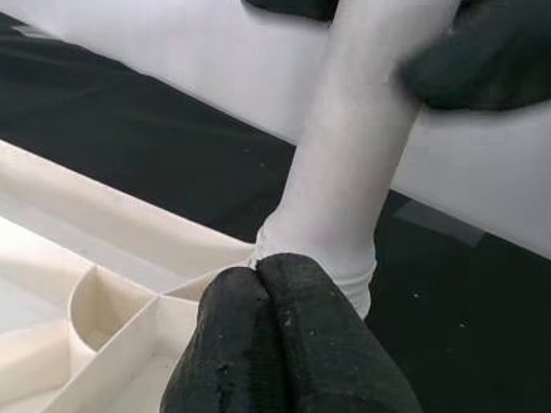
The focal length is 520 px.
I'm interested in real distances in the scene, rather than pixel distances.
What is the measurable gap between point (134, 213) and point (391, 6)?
0.541 feet

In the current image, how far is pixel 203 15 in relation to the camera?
1.618ft

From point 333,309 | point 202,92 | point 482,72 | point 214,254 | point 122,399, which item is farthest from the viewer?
point 202,92

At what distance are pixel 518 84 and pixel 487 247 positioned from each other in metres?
0.264

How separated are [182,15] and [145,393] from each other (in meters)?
0.418

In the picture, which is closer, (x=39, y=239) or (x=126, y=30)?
(x=39, y=239)

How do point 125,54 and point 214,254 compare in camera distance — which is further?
point 125,54

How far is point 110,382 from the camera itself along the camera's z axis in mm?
171

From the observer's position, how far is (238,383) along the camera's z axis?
0.200ft

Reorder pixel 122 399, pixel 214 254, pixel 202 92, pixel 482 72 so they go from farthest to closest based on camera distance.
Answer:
pixel 202 92 > pixel 214 254 > pixel 122 399 > pixel 482 72

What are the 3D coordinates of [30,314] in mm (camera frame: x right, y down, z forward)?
(-104, 46, 209)

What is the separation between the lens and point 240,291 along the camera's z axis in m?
0.080

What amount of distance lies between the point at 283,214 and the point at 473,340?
0.148m

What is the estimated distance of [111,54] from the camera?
1.877ft

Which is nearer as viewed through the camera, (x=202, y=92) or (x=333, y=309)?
(x=333, y=309)

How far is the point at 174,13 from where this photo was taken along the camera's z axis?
20.08 inches

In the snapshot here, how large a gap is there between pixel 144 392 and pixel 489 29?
0.505 feet

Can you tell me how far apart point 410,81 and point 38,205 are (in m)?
0.232

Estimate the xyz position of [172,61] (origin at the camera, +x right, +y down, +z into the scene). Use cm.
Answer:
(-10.7, -14.9, 52.8)

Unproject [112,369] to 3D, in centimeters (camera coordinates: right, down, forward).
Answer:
(-5.6, 5.6, 17.1)

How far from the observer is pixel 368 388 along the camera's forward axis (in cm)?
6.1

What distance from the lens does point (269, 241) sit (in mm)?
208

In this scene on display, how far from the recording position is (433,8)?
0.515 feet
